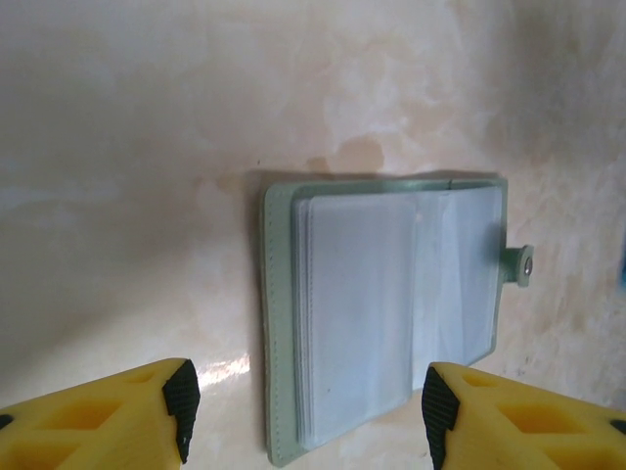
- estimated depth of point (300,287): 14.0 centimetres
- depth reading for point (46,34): 9.3 centimetres
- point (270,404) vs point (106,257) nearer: point (106,257)
